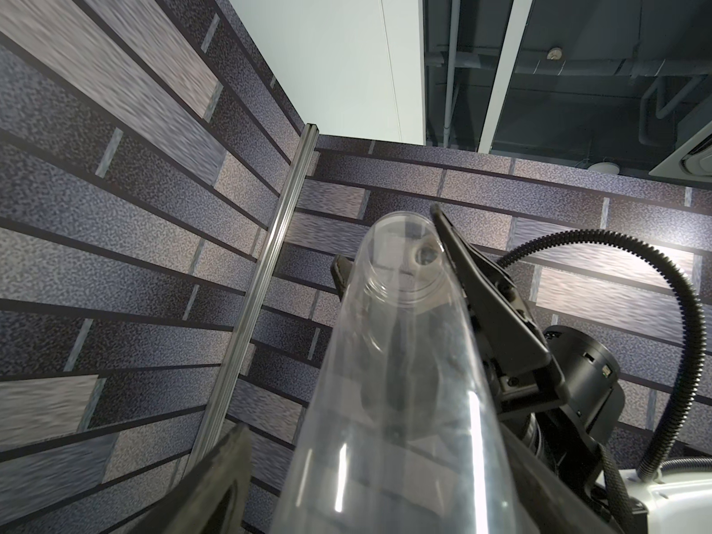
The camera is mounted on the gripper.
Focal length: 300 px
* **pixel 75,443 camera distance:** 470 mm
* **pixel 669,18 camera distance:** 1700 mm
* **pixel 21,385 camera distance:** 392 mm
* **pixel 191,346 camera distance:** 644 mm
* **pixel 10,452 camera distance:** 397 mm
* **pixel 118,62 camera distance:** 414 mm
